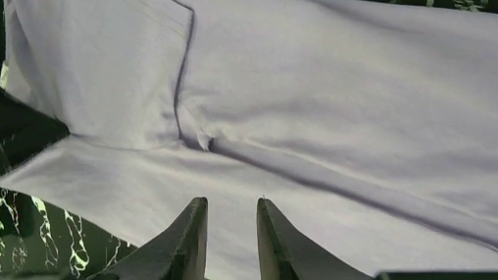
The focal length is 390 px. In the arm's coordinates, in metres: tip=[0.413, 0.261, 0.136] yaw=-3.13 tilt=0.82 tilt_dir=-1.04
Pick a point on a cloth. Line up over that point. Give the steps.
Cloth: pixel (386, 123)
Where the gripper would land: (317, 157)
Error right in the picture: about 0.041 m
Error up in the picture: about 0.024 m
Picture right, in the arm's axes = (cos(yaw), sin(yaw)) = (cos(-3.13), sin(-3.13)) = (-1.000, -0.012)
Picture up, in the arm's axes = (-sin(yaw), cos(yaw)) = (0.012, -1.000)
Move = error right * picture right + error up * picture up = 0.041 * (-1.000, -0.012) + 0.024 * (0.012, -1.000) = (-0.041, -0.024) m
Goal = tip + move = (0.413, 0.261) + (-0.041, -0.024) = (0.372, 0.237) m
Length of the move = sqrt((-0.041)^2 + (-0.024)^2) = 0.048 m
Already lined up (within 0.02 m)? 0.048 >= 0.02, so no
